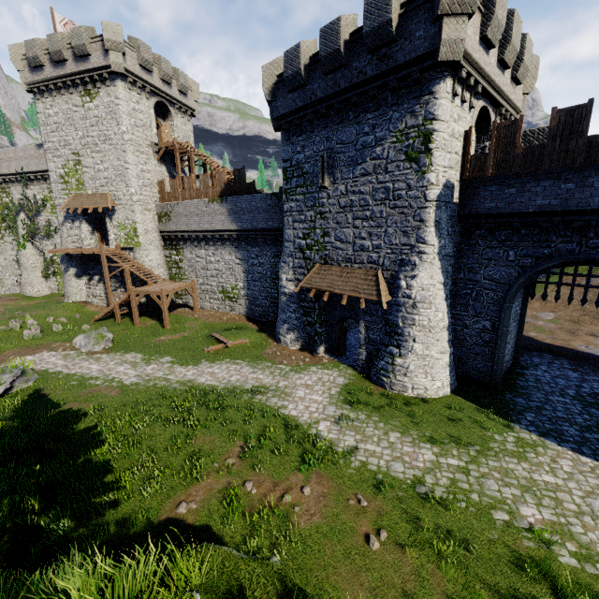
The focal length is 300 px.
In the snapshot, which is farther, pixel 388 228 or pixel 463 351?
pixel 463 351

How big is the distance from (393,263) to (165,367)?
1427cm

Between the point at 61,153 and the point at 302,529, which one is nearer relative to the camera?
the point at 302,529

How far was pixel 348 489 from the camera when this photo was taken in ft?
30.6

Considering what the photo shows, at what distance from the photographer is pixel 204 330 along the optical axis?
24.1 m

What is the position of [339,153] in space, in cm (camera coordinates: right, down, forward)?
(208, -765, 1564)

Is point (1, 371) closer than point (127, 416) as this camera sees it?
No

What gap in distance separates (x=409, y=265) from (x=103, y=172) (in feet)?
91.6

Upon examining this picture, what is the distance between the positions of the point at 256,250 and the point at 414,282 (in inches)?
554

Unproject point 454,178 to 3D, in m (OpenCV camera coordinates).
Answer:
(7.07, -5.53, 13.67)

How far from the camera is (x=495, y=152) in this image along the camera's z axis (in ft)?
42.4

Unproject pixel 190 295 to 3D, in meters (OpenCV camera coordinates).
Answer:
(-9.92, -0.38, 27.23)

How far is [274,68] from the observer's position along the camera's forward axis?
17172 millimetres

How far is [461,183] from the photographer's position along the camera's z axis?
1428 centimetres

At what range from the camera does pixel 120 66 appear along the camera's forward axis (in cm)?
2397

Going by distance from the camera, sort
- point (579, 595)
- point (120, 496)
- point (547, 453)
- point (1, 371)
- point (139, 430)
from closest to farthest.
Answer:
1. point (579, 595)
2. point (120, 496)
3. point (547, 453)
4. point (139, 430)
5. point (1, 371)

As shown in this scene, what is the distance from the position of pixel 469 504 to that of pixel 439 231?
10123 millimetres

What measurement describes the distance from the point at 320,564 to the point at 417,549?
8.19ft

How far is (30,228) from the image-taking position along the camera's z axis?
34.3 m

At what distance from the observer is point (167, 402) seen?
1422 cm

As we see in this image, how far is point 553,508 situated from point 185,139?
38.9 m

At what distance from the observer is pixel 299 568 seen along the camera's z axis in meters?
7.20

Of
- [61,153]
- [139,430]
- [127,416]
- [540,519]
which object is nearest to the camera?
[540,519]
